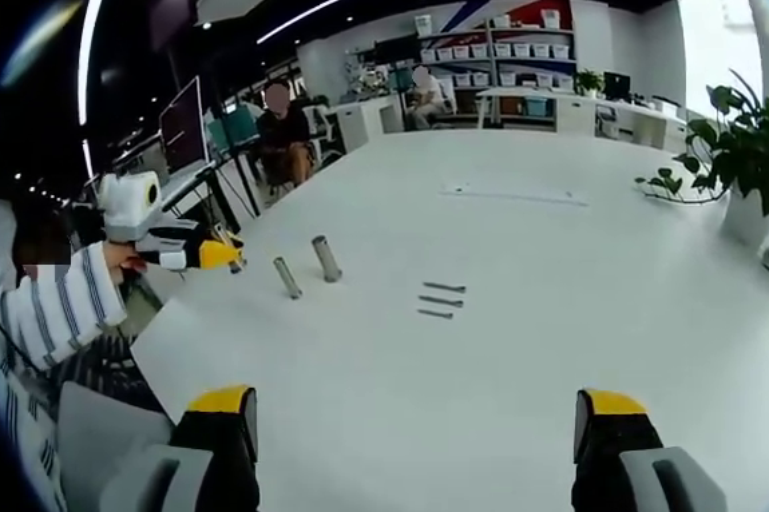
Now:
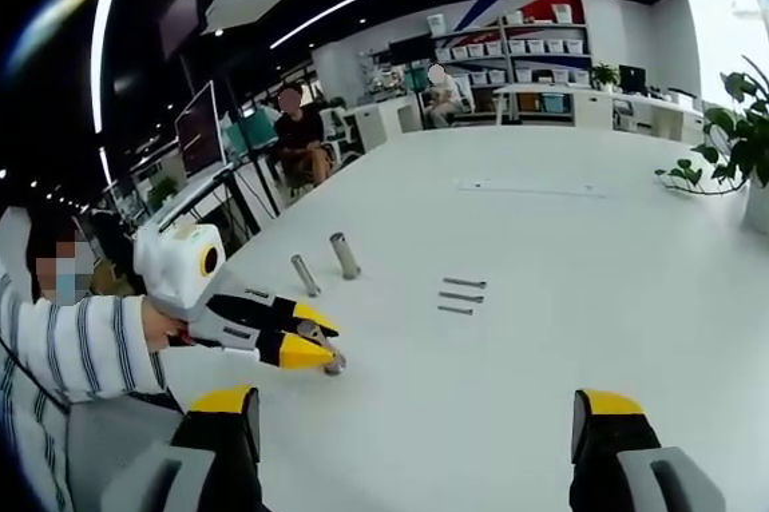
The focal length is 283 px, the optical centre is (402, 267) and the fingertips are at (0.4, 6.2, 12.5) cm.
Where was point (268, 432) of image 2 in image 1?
[258, 434]
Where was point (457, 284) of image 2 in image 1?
[437, 288]
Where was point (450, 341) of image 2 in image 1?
[430, 344]
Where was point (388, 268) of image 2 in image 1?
[369, 270]
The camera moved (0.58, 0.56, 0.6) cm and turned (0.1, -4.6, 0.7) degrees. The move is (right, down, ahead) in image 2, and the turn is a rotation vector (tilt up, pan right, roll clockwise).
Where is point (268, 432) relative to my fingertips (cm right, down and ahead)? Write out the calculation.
In image 1: (258, 434)
Lens distortion: too large to triangulate
Depth ≈ 21.8 cm
Right of the camera ≈ -13.0 cm
Down from the camera ≈ 16.0 cm
Offset = (right, down, depth) - fingertips = (-13.0, 16.0, 21.8) - (0.4, 6.2, 12.5) = (-13.4, 9.8, 9.3) cm
Between the fingers? no
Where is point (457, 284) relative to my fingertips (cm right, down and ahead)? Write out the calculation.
In image 1: (437, 288)
Lens distortion: small
Corrected for the turn = (437, 288) rotated by (-0.1, 4.6, -0.7) degrees = (461, 288)
Shift in x = 461 - 457 = 4 px, too small to triangulate
Depth ≈ 32.4 cm
Right of the camera ≈ 6.5 cm
Down from the camera ≈ 2.0 cm
Offset = (right, down, depth) - fingertips = (6.5, 2.0, 32.4) - (0.4, 6.2, 12.5) = (6.1, -4.2, 19.9) cm
Between the fingers? no
